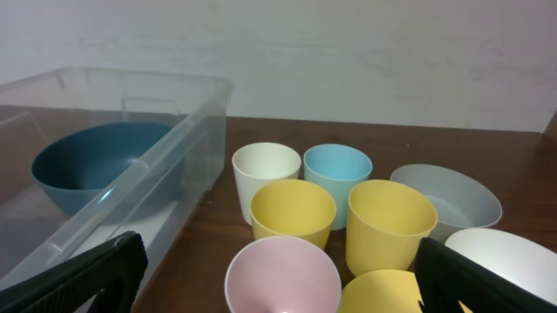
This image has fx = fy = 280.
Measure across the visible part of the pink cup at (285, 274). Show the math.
Real size ≈ 7.4 cm
Edges: (226, 274), (338, 274)
Size in pixels = 338 - 226 = 112 px
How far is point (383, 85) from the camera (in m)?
0.562
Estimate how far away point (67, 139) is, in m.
0.346
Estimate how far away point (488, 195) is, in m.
0.332
